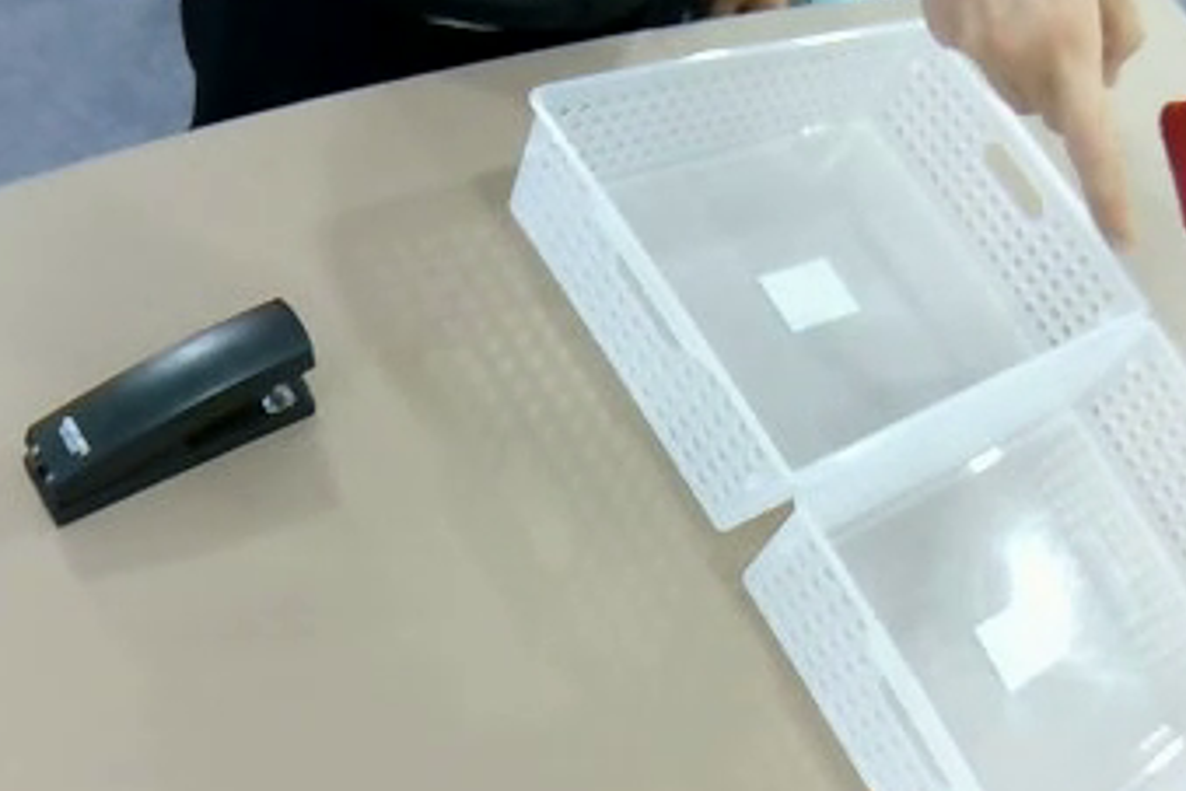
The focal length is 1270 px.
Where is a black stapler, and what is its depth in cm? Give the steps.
Pixel: (222, 386)
Edges: (33, 474), (310, 348)
Apparent span = sqrt((310 - 33)**2 + (474 - 348)**2) = 304 px
Physical span ~ 11.6 cm
Distance = focal length * physical span / apparent span = 1270 * 11.6 / 304 = 48.5 cm
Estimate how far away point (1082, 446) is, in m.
0.660
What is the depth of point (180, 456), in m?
0.492
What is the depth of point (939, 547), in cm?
59.9
